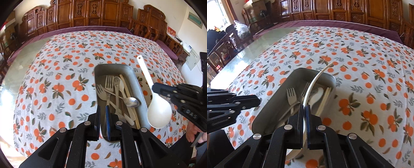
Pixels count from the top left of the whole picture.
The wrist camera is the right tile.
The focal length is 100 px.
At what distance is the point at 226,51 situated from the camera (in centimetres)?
101.0

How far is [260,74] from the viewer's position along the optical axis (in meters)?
0.38

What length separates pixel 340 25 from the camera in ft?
2.88

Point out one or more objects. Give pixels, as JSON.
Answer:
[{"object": "white spoon", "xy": [315, 81]}]

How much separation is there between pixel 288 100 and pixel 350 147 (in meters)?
0.23

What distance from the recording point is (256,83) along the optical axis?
1.137ft

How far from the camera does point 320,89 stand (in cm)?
25.8

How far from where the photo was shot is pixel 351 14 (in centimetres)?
90.3

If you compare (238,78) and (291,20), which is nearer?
(238,78)

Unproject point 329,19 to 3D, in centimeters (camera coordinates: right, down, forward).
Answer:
(26.6, -85.4, 109.0)

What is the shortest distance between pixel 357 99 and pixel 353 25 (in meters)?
0.95

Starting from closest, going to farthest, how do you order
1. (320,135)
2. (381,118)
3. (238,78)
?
(320,135), (381,118), (238,78)

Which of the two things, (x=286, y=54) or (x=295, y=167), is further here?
(x=286, y=54)

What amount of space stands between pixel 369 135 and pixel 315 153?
0.407ft

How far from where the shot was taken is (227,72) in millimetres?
492

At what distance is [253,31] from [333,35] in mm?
1568

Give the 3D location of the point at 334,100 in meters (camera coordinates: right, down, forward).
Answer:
(0.063, 0.041, 0.249)

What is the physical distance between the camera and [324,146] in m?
0.07
